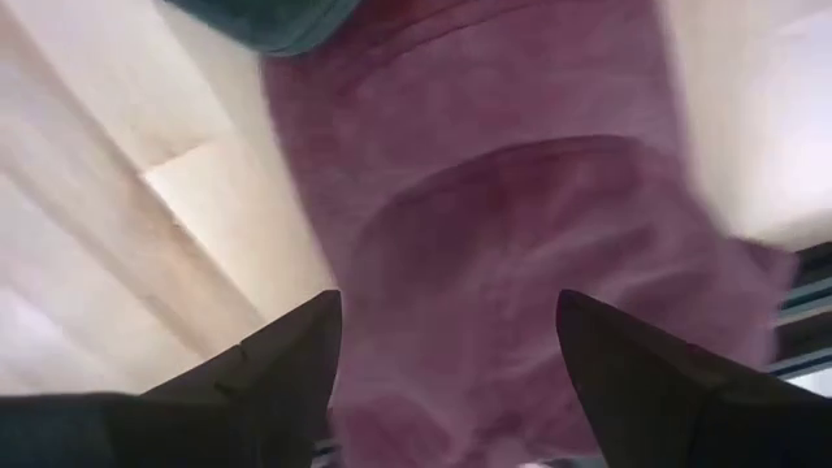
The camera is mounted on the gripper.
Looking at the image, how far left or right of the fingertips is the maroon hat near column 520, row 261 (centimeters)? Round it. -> Right by 2 centimeters
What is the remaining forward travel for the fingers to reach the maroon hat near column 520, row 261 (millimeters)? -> 16 millimeters
